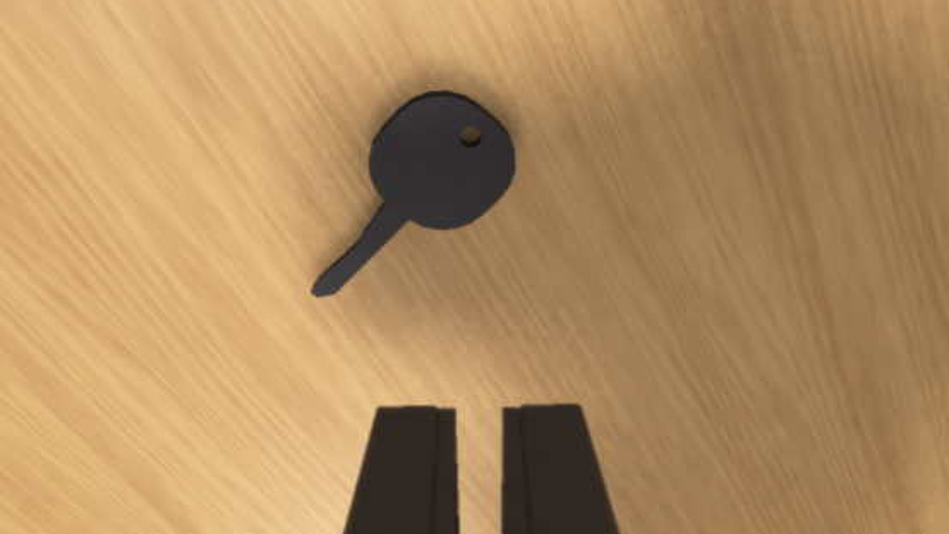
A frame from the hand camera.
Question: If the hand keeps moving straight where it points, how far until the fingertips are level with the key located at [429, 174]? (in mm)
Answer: Around 71 mm.

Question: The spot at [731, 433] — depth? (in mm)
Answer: Around 195 mm.

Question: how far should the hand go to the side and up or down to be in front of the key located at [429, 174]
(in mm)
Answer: Left by 9 mm, up by 3 mm.

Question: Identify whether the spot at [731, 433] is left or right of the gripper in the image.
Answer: Right.

